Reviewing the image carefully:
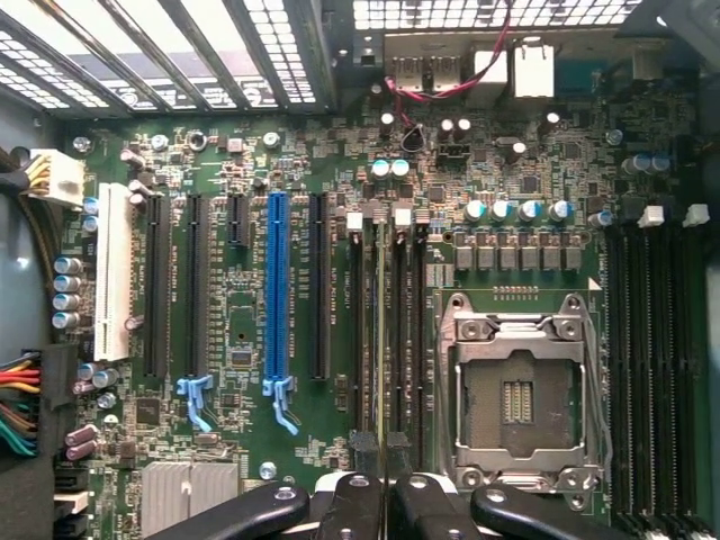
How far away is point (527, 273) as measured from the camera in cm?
21.8

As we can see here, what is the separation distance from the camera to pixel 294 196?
226 mm

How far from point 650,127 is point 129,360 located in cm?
28.9

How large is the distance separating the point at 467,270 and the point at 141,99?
0.180 metres

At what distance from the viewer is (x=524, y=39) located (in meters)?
0.192

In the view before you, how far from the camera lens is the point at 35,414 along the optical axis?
202 mm

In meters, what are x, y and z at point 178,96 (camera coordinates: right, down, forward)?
(-0.087, -0.086, 0.211)

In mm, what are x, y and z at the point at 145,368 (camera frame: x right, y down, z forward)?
(-104, 45, 214)

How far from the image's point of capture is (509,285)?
0.716 ft

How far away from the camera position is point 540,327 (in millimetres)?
213

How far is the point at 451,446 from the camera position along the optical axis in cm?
21.3

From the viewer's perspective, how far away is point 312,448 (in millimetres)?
218

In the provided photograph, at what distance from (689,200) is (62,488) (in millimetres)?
341

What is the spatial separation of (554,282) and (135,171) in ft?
0.723

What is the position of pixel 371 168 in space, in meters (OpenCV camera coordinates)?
(0.006, -0.054, 0.224)

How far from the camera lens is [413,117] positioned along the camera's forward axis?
0.223m

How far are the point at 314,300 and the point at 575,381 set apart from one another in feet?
0.433

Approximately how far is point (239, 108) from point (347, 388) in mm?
150
